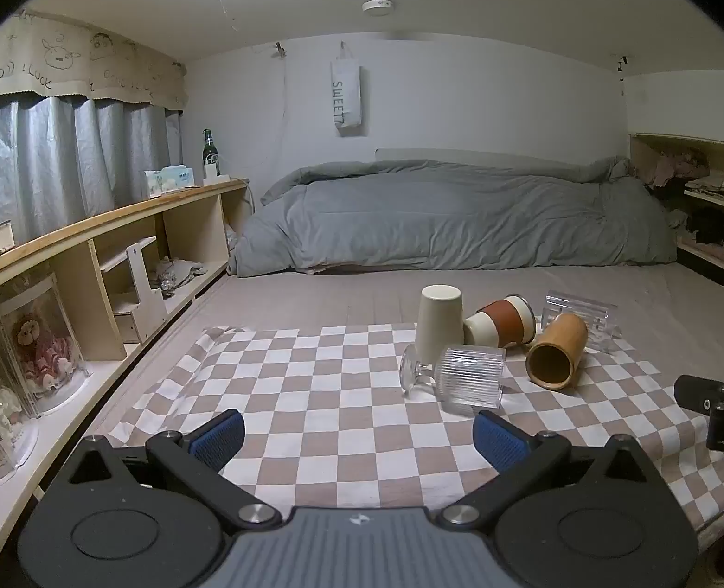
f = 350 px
Distance of the point at (292, 232) from the lens? I need it in m. Tell me briefly.
Answer:
Approximately 1.115 m.
distance camera the point at (339, 145)
I need it in m. Tell me briefly.
Answer:
Somewhere near 1.400 m.
please estimate depth for the point at (303, 464)
I need it in m. Tell me briefly.
Answer:
Close to 0.319 m.
Would you say the point at (597, 177) lies more than 0.8 m from where the camera is? Answer yes or no.
Answer:
yes
Along the viewing direction, how far away is the point at (630, 210)? I need it in m. Tell me briefly.
Answer:
It's 1.189 m away.
Report the depth difference of the point at (597, 226) with respect to the point at (314, 566). I need it in m. Tell me briefly.
Answer:
The point at (597, 226) is 1.110 m farther back.
